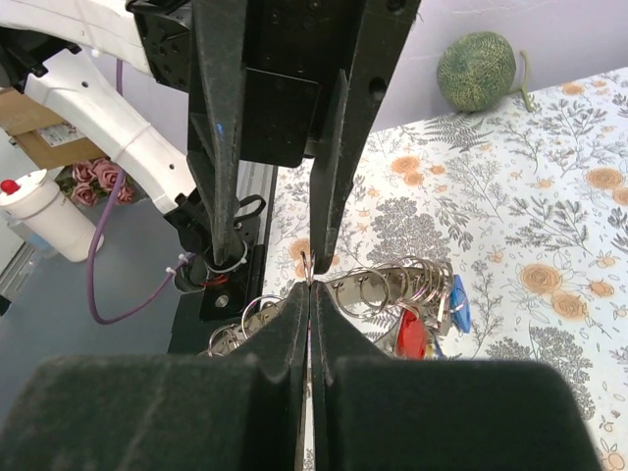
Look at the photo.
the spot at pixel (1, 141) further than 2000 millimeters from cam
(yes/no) No.
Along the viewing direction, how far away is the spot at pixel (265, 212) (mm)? 655 millimeters.
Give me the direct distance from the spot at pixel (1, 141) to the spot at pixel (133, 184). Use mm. 639 millimeters.
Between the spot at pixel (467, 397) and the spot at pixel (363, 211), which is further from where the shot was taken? The spot at pixel (363, 211).
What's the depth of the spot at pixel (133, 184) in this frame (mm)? 811 millimeters.
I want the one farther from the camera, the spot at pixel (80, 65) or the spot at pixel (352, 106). The spot at pixel (80, 65).
